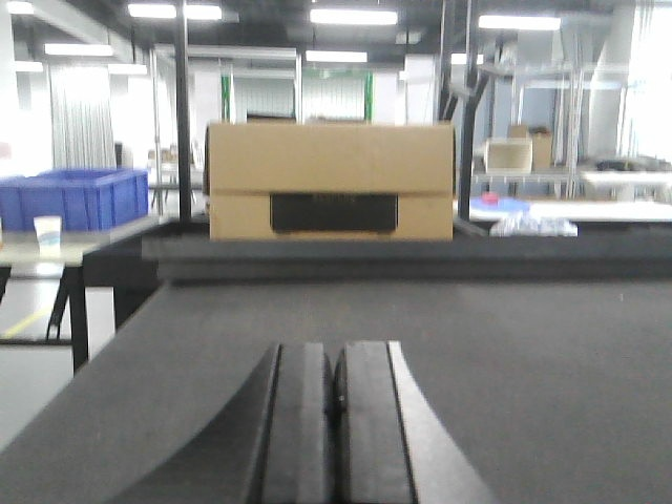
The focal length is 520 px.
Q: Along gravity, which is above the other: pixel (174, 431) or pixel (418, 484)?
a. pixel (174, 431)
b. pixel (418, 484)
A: b
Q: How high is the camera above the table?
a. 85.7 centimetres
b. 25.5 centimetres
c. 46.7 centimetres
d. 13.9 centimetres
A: b
